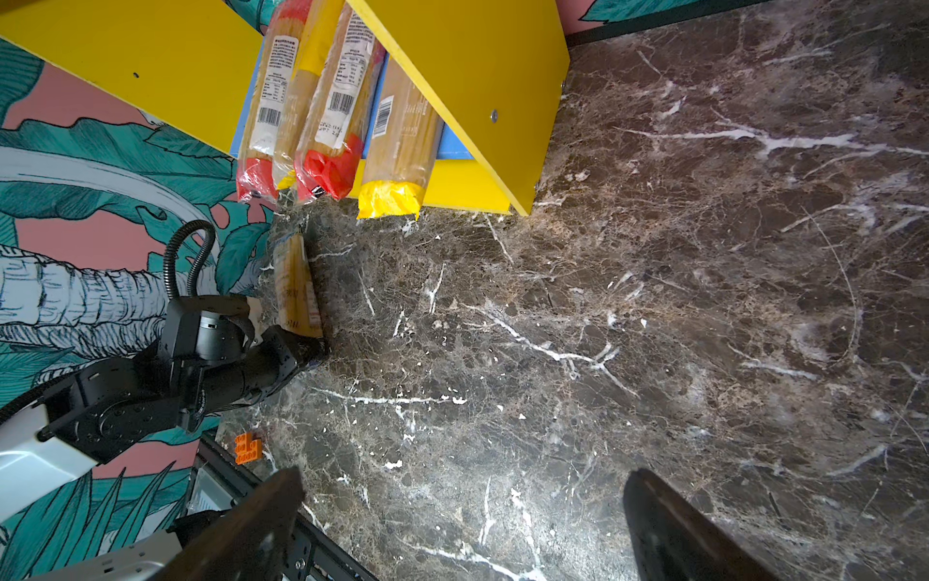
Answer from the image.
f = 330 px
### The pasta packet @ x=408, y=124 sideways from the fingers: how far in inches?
Left: 2.0 inches

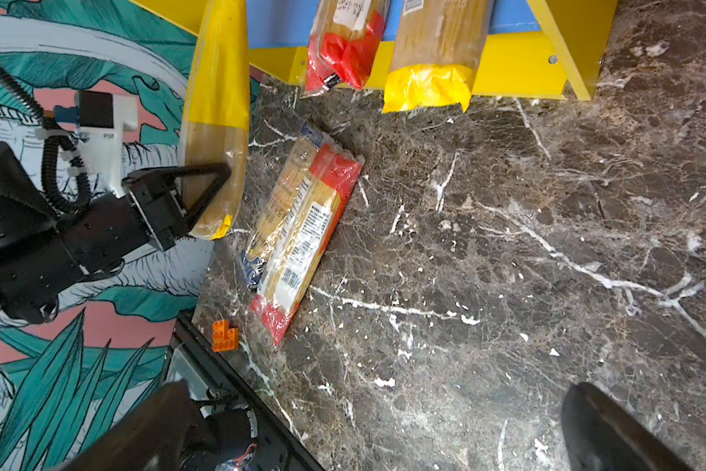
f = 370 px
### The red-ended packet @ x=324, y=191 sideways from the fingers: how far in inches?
Left: 2.9 inches

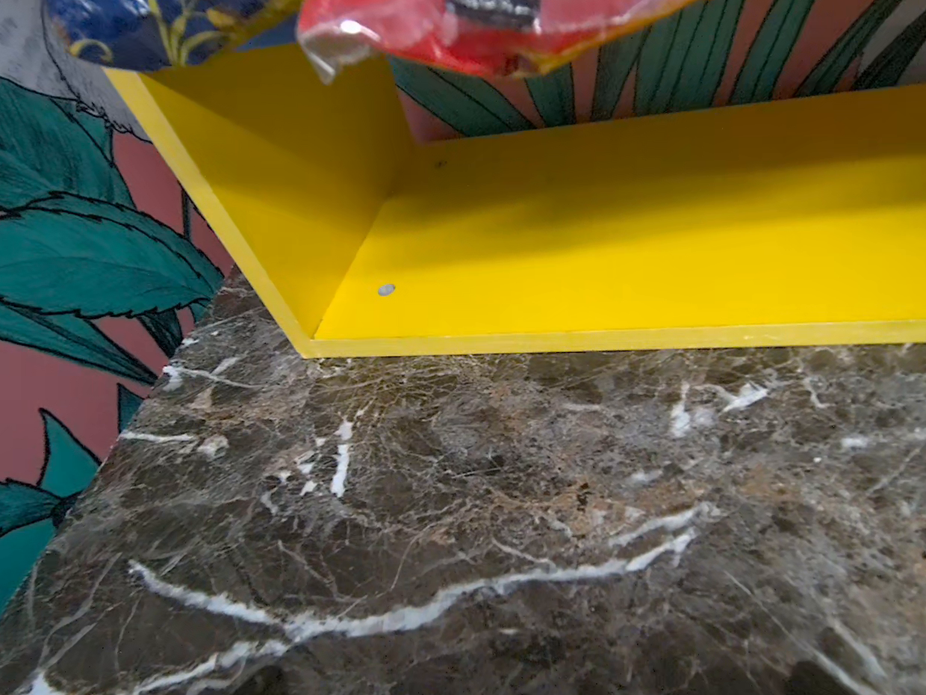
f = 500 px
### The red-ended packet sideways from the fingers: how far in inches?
Left: 0.3 inches

